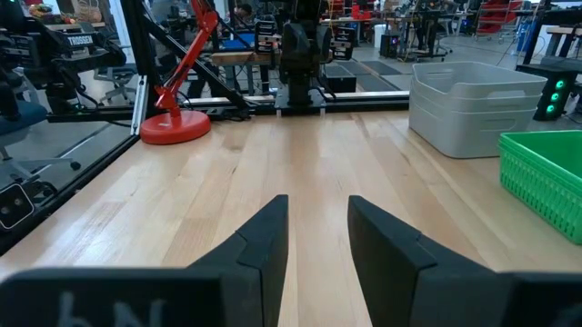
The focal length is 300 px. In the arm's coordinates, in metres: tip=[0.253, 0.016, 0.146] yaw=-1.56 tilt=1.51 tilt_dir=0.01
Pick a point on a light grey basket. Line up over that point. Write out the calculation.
Light grey basket: at (474, 98)
Going straight down, the gripper lands: below the image
Gap right in the image: about 0.265 m
Gap up in the image: about 0.351 m
Image right, in the arm's axes = (cos(yaw), sin(yaw)) = (cos(-1.56), sin(-1.56)) = (0.011, -1.000)
Image up, in the arm's axes = (-sin(yaw), cos(yaw)) = (1.000, 0.011)
Move = gap right * image right + gap up * image up = 0.265 * (0.011, -1.000) + 0.351 * (1.000, 0.011) = (0.354, -0.261) m
Goal = tip + move = (0.253, 0.016) + (0.354, -0.261) = (0.607, -0.245) m
Distance to move = sqrt(0.354^2 + (-0.261)^2) = 0.440 m
Lined up before moving (within 0.02 m)? 0.440 >= 0.02, so no
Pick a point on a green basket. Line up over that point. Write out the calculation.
Green basket: at (550, 172)
Going straight down, the gripper lands: below the image
Gap right in the image: about 0.276 m
Gap up in the image: about 0.202 m
Image right, in the arm's axes = (cos(yaw), sin(yaw)) = (cos(-1.56), sin(-1.56)) = (0.011, -1.000)
Image up, in the arm's axes = (-sin(yaw), cos(yaw)) = (1.000, 0.011)
Move = gap right * image right + gap up * image up = 0.276 * (0.011, -1.000) + 0.202 * (1.000, 0.011) = (0.205, -0.274) m
Goal = tip + move = (0.253, 0.016) + (0.205, -0.274) = (0.458, -0.258) m
Distance to move = sqrt(0.205^2 + (-0.274)^2) = 0.342 m
Lined up before moving (within 0.02 m)? 0.342 >= 0.02, so no
